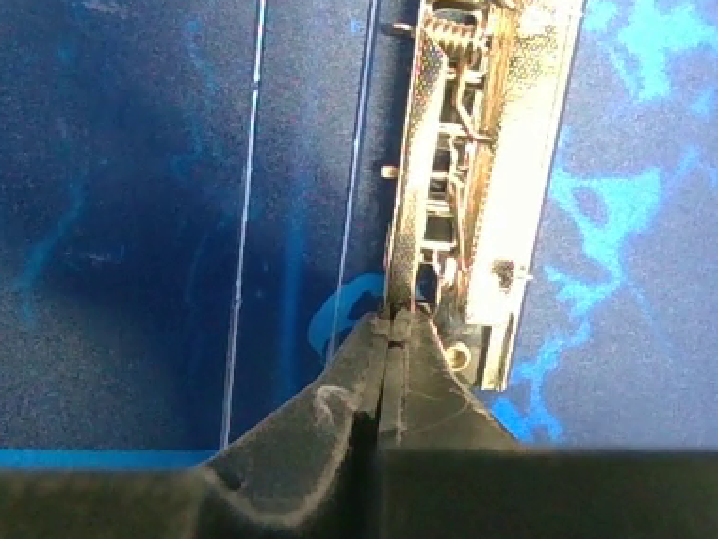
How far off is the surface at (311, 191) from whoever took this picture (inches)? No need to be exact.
Roughly 6 inches
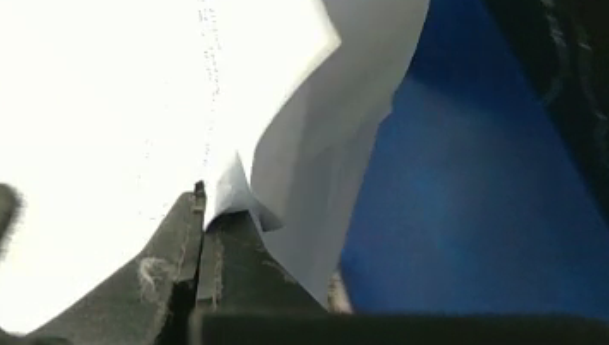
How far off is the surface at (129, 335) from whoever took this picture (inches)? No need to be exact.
Roughly 3 inches
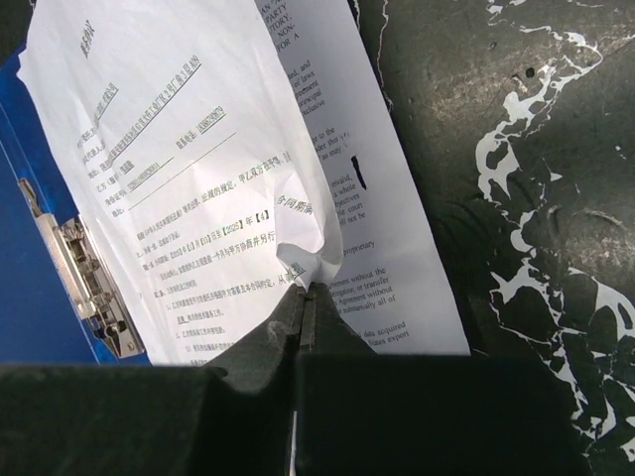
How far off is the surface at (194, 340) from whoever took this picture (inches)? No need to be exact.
Roughly 8 inches
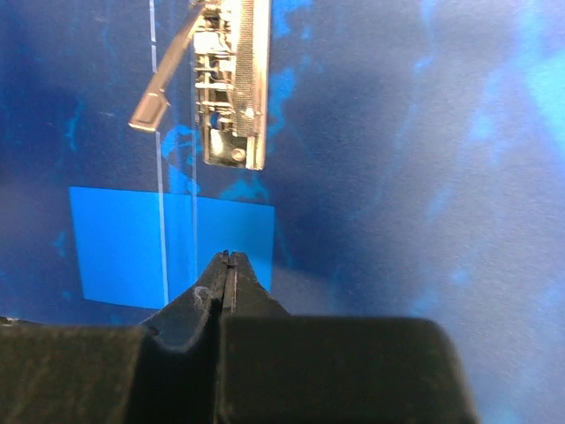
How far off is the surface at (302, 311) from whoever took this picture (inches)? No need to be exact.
Roughly 8 inches
